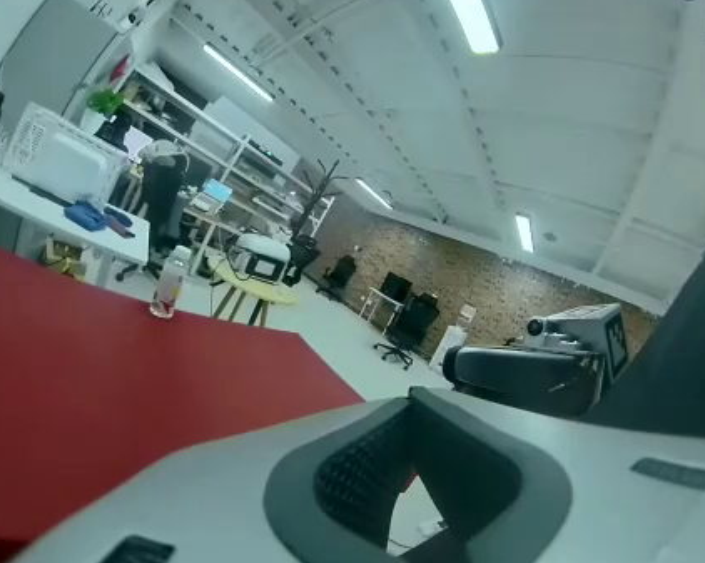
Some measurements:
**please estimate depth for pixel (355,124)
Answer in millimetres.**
That's 3454 millimetres.

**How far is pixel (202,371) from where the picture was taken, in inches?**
It's 21.0 inches away.

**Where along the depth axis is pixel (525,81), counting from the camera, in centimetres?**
Somewhere near 131.2 centimetres.

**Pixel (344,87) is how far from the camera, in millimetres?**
2645 millimetres from the camera.

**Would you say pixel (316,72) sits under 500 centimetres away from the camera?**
Yep.

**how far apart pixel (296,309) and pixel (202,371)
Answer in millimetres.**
My estimate is 3450 millimetres.

